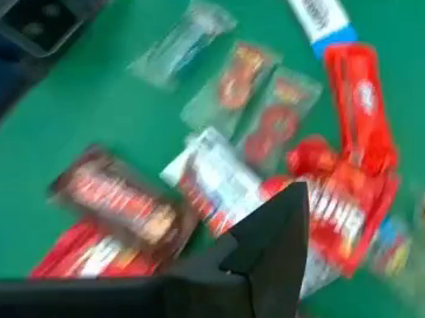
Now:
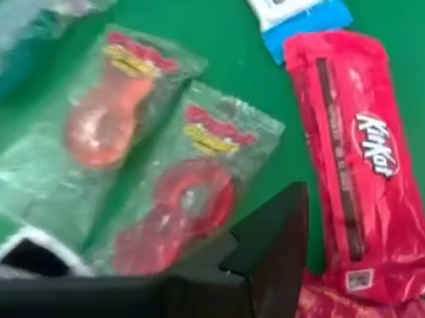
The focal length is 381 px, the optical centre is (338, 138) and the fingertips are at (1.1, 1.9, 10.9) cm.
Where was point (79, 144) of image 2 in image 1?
[224, 97]
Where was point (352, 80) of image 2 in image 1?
[356, 69]
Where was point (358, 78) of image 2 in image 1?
[360, 68]
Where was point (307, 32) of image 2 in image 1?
[335, 44]
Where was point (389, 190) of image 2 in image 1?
[370, 120]
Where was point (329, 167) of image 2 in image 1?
[343, 110]
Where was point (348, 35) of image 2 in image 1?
[356, 46]
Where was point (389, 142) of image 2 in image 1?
[372, 99]
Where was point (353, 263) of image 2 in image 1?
[354, 147]
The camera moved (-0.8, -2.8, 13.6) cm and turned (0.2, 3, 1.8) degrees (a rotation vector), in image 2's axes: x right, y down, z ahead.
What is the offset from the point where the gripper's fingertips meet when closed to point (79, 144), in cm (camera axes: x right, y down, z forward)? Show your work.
Match in image 1: (224, 97)
Lens distortion: small
Without the rotation = (224, 97) rotated by (-0.2, -3, -1.8) degrees = (201, 102)
Parallax in x = 201 - 79 = 122 px
Pixels from centre = 201 - 338 = -137 px
Depth = (focal length * move right - pixels from centre * move ahead) / parallax = (381 * (-0.8) - (-137) * 13.6) / 122 = (-304.8 - (-1863.2)) / 122 = 1558.4 / 122 = 12.8 cm
Right of the camera = (x - centre x) * depth / focal length = (79 - 338) * 12.8 / 381 = -8.7 cm
Down from the camera = (y - centre y) * depth / focal length = (144 - 138) * 12.8 / 381 = 0.2 cm
Offset = (right, down, depth) - fingertips = (-8.7, 0.2, 12.8) - (1.1, 1.9, 10.9) = (-9.8, -1.7, 1.9) cm
Is that point where the fingertips would close? no
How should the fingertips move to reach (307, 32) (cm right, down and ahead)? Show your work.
Match in image 1: (335, 44)
Lens distortion: small
Without the rotation = (335, 44) rotated by (-0.2, -3, -1.8) degrees = (312, 46)
Parallax in y = 46 - 32 = 14 px
Pixels from centre = 46 - 138 = -92 px
Depth = (focal length * move down - pixels from centre * move ahead) / parallax = (381 * (-2.8) - (-92) * 13.6) / 14 = (-1066.8 - (-1251.2)) / 14 = 184.4 / 14 = 13.2 cm
Right of the camera = (x - centre x) * depth / focal length = (307 - 338) * 13.2 / 381 = -1.1 cm
Down from the camera = (y - centre y) * depth / focal length = (32 - 138) * 13.2 / 381 = -3.7 cm
Offset = (right, down, depth) - fingertips = (-1.1, -3.7, 13.2) - (1.1, 1.9, 10.9) = (-2.2, -5.6, 2.3) cm
Is that point where the fingertips would close? no
